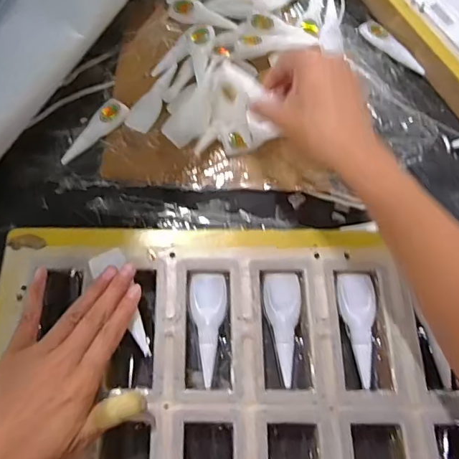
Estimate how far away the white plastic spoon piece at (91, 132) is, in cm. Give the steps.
Edges: (122, 103), (63, 165)
Real size: about 8.9 cm
Size in the image = sqrt((122 - 63)^2 + (165 - 103)^2) = 86 px
Focal length: about 480 px
Distance = focal length * real size / size in the image = 480 * 8.9 / 86 = 49.7 cm
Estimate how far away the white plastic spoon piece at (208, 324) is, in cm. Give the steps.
Edges: (208, 272), (208, 389)
Real size: about 9.6 cm
Size in the image = 389 - 272 = 117 px
Distance = focal length * real size / size in the image = 480 * 9.6 / 117 = 39.4 cm
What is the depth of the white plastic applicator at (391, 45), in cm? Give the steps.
Edges: (362, 23), (424, 76)
Real size: about 9.3 cm
Size in the image = sqrt((424 - 362)^2 + (76 - 23)^2) = 82 px
Distance = focal length * real size / size in the image = 480 * 9.3 / 82 = 54.4 cm
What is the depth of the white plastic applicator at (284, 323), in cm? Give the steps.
Edges: (286, 272), (286, 389)
Real size: about 9.6 cm
Size in the image = 389 - 272 = 117 px
Distance = focal length * real size / size in the image = 480 * 9.6 / 117 = 39.4 cm
